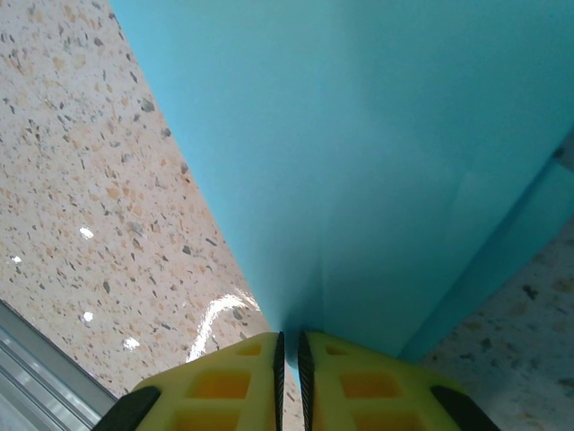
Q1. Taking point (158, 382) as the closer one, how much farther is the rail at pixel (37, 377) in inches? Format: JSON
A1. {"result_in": 5.1}

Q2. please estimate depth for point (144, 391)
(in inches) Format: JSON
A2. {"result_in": 2.5}

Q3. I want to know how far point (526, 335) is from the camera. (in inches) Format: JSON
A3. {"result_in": 2.6}

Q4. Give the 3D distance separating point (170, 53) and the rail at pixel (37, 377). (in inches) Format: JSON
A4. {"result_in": 8.2}

